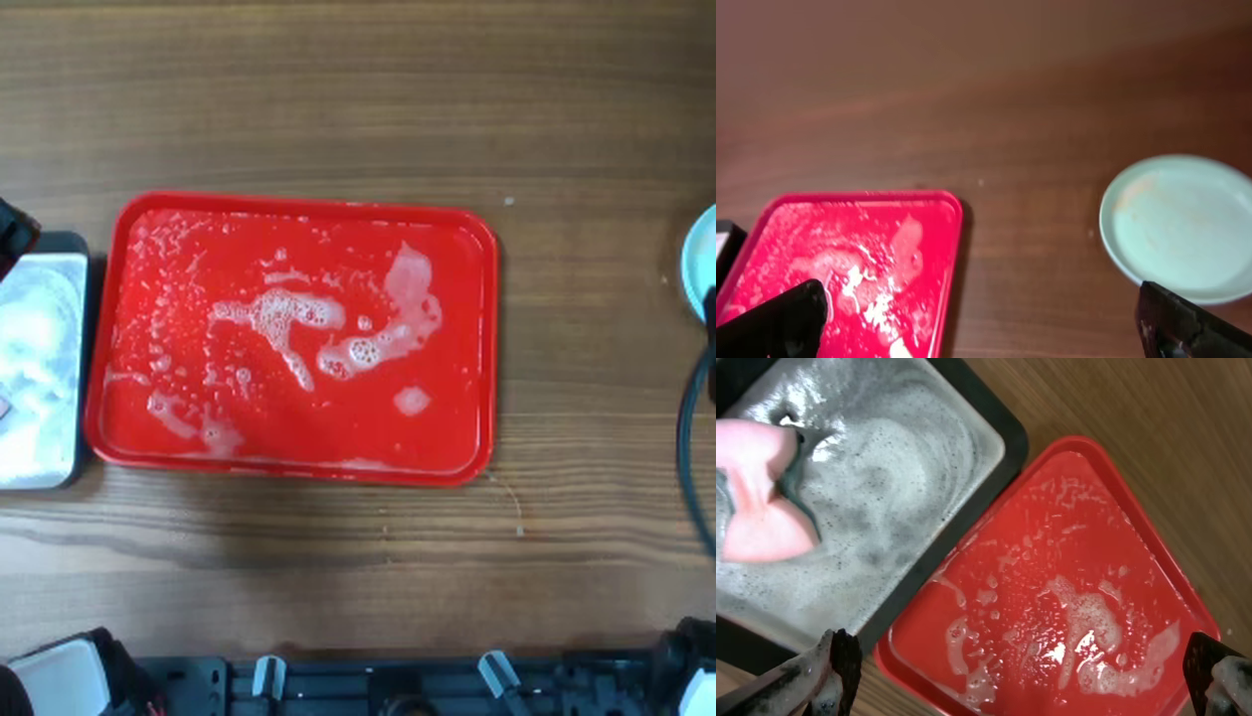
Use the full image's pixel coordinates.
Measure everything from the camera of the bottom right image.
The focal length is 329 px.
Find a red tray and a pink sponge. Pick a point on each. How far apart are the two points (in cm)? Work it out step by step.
Red tray: at (1183, 604), depth ≈ 44.2 cm
Pink sponge: at (759, 494), depth ≈ 23.4 cm
Offset in the image plane ≈ 42.6 cm
Depth offset = 44.2 − 23.4 = 20.8 cm
Straight-line distance = √(offset in the image plane² + depth offset²) = √(42.6² + 20.8²) = 47.4 cm
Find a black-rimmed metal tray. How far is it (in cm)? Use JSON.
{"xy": [1000, 444], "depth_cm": 30.1}
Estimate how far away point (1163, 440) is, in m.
0.386
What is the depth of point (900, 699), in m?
0.312
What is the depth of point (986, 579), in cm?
32.3
